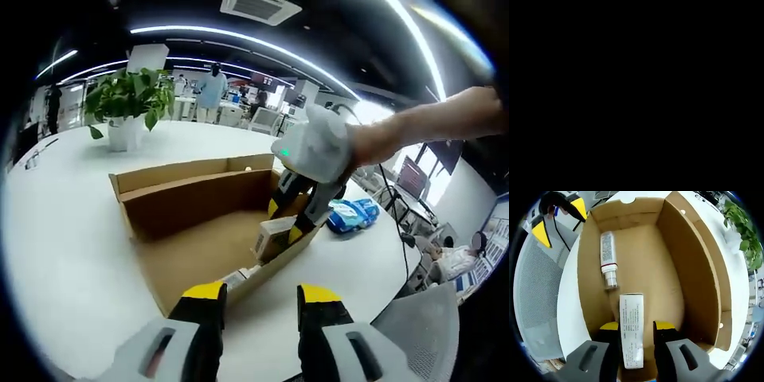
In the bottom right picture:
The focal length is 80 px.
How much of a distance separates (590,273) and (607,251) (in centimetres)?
5.7

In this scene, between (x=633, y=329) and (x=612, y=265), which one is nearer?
(x=633, y=329)

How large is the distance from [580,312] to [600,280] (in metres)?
0.095

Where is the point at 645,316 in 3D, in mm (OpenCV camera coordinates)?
(16, 58, 148)

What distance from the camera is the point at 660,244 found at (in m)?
0.168

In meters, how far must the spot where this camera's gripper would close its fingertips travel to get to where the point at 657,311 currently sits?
0.036

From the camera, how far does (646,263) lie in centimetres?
16.1

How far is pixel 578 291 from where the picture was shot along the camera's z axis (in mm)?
66

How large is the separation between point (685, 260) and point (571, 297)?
0.827 feet

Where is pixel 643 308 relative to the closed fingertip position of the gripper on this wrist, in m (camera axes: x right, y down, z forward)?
(0.002, -0.013, 0.022)

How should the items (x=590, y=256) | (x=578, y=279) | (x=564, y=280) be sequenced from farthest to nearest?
(x=564, y=280)
(x=590, y=256)
(x=578, y=279)

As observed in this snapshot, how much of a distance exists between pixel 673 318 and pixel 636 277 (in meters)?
0.110

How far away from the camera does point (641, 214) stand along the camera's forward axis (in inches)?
5.29

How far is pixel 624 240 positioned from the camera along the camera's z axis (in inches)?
6.61

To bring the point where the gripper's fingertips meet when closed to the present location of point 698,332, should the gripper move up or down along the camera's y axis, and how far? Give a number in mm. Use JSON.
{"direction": "down", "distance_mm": 30}

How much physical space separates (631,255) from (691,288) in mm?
131

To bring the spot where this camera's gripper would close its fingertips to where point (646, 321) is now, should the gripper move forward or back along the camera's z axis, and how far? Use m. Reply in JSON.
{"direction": "forward", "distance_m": 0.019}

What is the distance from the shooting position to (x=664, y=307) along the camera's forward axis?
5.94 inches

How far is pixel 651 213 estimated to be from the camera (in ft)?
0.437

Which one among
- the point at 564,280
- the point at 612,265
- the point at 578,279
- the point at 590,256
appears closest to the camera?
the point at 578,279

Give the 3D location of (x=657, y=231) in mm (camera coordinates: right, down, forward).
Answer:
(51, -134, 173)

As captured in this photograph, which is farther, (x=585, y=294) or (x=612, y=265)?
(x=612, y=265)

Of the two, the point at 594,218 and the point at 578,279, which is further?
the point at 594,218

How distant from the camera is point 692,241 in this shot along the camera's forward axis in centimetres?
9.2

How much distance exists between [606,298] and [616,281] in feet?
0.113

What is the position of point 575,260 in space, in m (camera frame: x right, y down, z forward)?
(-0.155, -0.062, 0.164)

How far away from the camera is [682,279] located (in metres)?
0.148
